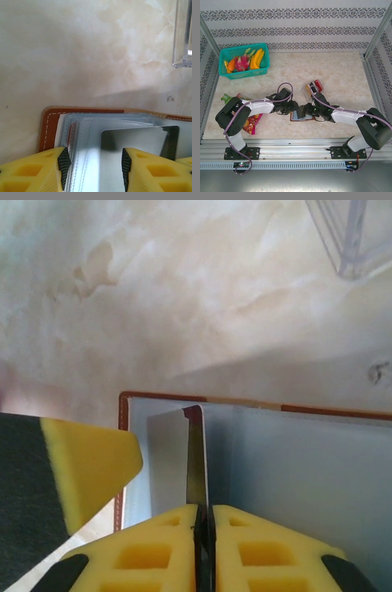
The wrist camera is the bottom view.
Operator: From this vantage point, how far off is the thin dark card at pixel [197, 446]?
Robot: 11.9 cm
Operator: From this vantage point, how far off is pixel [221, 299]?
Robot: 13.0 cm
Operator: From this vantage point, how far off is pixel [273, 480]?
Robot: 10.8 cm
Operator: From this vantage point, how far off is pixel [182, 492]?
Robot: 12.8 cm
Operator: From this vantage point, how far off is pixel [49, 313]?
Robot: 22.2 cm
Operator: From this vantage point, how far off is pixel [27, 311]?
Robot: 24.4 cm
